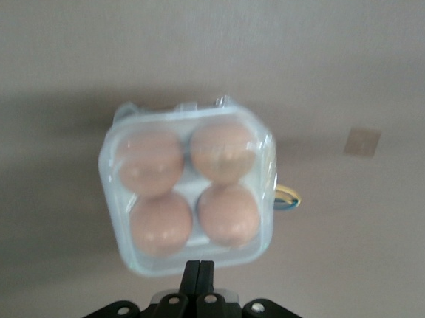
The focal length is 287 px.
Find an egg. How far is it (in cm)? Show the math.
Position in the image: (227, 212)
Edges: (198, 218), (259, 213)
Span in the image = sqrt((259 - 198)^2 + (218 - 213)^2) = 61 px
Physical span ≈ 4.0 cm
Depth = focal length * physical span / span in the image = 287 * 4.0 / 61 = 18.8 cm
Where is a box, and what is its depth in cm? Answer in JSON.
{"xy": [110, 182], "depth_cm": 18.3}
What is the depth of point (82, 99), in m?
0.20
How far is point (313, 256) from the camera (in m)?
0.28
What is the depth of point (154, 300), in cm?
21.4
